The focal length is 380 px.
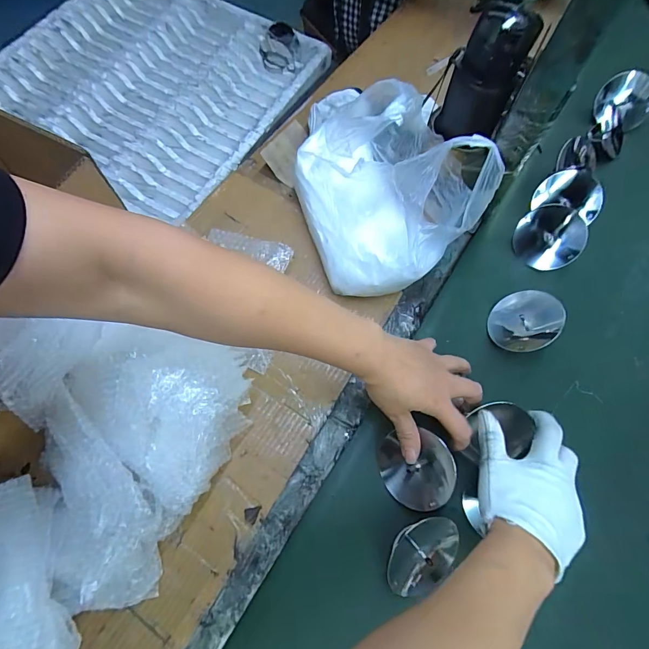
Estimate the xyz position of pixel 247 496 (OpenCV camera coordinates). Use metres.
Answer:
(-0.084, 0.187, 0.406)

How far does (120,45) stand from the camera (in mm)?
790

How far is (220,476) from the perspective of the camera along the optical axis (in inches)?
16.29

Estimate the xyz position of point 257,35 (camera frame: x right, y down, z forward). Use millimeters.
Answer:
(-141, -606, 795)

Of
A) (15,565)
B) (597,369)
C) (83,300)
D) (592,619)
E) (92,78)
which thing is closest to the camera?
(83,300)

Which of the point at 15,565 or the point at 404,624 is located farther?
the point at 15,565

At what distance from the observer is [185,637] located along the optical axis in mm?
359

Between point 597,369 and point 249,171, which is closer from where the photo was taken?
point 597,369

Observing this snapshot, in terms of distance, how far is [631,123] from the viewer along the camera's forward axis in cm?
58.7

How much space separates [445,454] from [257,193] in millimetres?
440

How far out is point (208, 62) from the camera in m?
0.79

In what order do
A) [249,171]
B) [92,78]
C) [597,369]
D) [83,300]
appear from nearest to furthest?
[83,300]
[597,369]
[249,171]
[92,78]

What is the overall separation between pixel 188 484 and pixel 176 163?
59.3 centimetres

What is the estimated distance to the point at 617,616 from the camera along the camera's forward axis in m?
0.38

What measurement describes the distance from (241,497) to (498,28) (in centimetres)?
53.5

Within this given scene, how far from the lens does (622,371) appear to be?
471mm

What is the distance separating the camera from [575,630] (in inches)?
14.53

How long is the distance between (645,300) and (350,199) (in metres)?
0.42

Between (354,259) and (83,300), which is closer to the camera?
(83,300)

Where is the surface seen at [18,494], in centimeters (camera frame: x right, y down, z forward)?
(-27.8, 15.5, 34.0)

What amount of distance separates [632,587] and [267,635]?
377 mm

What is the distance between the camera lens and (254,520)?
0.40m

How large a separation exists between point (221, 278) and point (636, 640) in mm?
522
